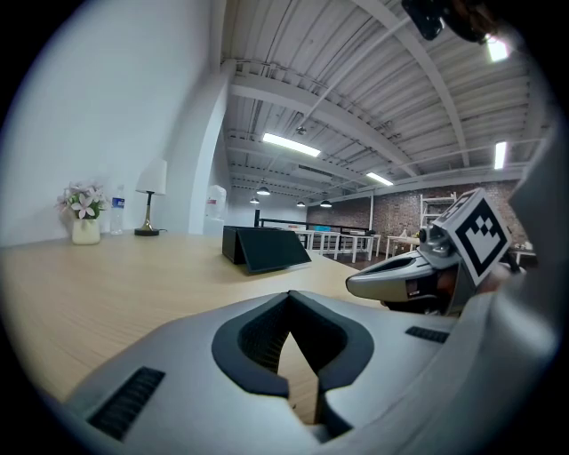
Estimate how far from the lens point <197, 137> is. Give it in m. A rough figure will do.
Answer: 0.94 m
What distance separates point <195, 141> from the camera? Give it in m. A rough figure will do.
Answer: 0.94 m
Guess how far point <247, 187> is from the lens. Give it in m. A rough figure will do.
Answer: 4.34 m
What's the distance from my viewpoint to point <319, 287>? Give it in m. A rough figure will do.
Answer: 0.24 m
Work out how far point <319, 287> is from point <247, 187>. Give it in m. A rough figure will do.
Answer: 4.55 m
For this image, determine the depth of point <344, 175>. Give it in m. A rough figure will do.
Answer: 4.10 m
